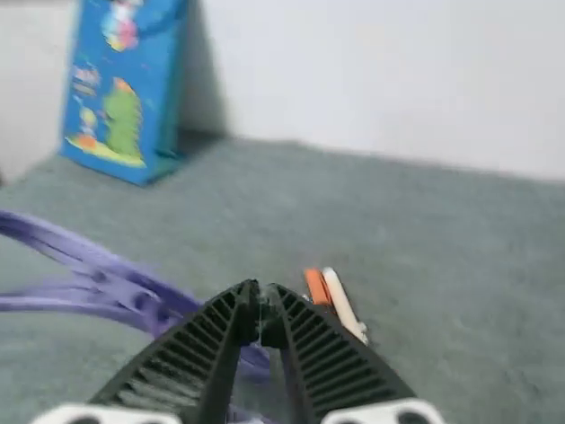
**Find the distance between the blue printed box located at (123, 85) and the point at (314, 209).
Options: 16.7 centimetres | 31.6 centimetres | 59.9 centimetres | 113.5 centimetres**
31.6 centimetres

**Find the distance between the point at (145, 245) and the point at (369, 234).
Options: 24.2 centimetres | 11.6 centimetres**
24.2 centimetres

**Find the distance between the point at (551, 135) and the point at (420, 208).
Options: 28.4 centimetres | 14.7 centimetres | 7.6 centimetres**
14.7 centimetres

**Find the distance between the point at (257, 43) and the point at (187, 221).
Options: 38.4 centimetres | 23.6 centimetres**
23.6 centimetres

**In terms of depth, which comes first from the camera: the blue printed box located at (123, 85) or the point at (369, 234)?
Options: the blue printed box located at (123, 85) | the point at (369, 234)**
the point at (369, 234)

